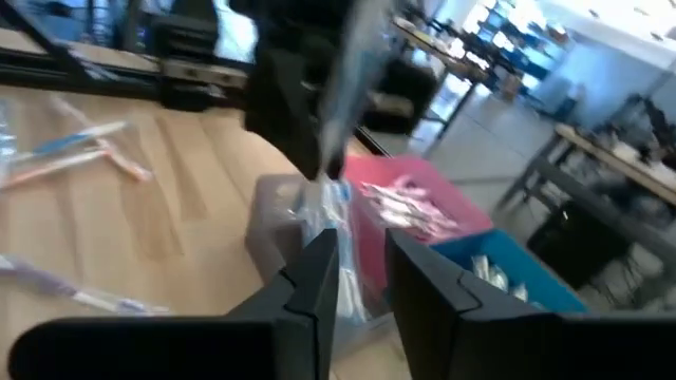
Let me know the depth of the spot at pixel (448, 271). The depth is 7.4 cm.
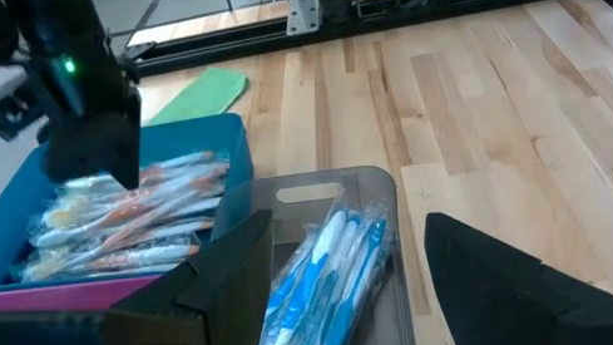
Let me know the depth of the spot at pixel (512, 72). The depth is 47.6 cm.
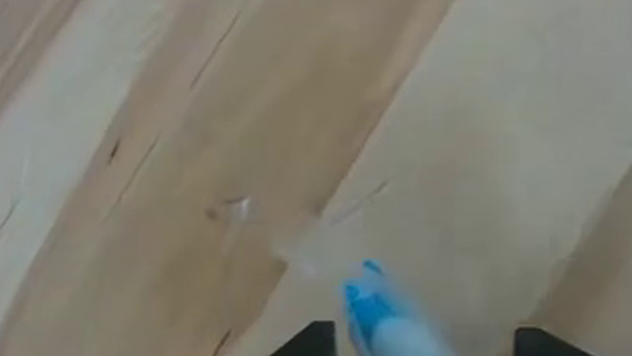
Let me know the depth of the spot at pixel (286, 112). The depth is 12.4 cm.
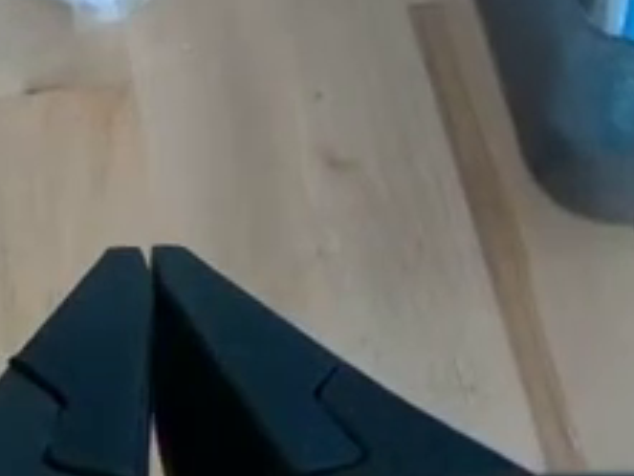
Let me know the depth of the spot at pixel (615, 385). The depth is 27.6 cm.
